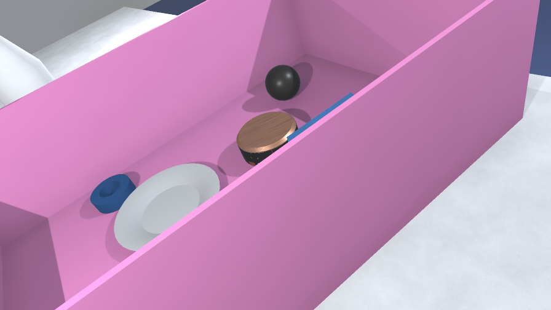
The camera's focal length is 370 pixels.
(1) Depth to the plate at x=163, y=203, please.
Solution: The photo places the plate at x=163, y=203 at a depth of 19.4 inches.
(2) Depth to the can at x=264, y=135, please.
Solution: The photo places the can at x=264, y=135 at a depth of 19.1 inches.
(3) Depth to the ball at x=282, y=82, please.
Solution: The photo places the ball at x=282, y=82 at a depth of 22.2 inches.
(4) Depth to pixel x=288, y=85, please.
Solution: The photo places pixel x=288, y=85 at a depth of 22.3 inches.
